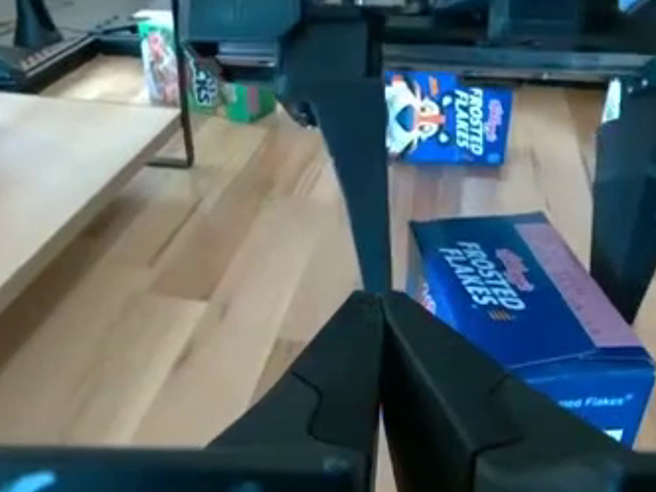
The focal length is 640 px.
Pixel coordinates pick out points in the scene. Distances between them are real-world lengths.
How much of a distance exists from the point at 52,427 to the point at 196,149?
10.78 inches

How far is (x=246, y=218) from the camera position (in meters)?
0.421

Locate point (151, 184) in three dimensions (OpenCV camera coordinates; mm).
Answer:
(-128, -44, 460)

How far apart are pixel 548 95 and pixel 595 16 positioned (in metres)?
0.451

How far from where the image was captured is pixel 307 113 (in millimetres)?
180

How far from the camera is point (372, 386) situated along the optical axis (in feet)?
0.237

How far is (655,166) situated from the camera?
0.174 meters

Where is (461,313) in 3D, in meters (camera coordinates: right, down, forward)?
(0.032, 0.016, 0.155)

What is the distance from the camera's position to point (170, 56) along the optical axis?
555 millimetres

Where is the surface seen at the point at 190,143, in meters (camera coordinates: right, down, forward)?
(-0.102, -0.077, 0.474)

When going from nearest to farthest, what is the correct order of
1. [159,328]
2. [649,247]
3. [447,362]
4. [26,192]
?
[447,362], [649,247], [159,328], [26,192]

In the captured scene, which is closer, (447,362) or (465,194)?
(447,362)

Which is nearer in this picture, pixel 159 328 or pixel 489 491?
pixel 489 491

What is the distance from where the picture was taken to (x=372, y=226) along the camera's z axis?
0.181 metres

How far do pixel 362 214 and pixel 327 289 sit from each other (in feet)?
0.602

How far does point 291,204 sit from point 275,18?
275mm

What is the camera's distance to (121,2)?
12.925 feet

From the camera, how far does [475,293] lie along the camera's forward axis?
162 millimetres

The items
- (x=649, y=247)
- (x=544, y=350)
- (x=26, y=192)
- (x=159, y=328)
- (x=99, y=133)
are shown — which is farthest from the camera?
(x=99, y=133)

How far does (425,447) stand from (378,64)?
12.1 cm

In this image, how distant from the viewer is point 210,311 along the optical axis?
34.5 cm

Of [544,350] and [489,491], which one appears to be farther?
[544,350]

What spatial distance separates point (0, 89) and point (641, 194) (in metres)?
0.571
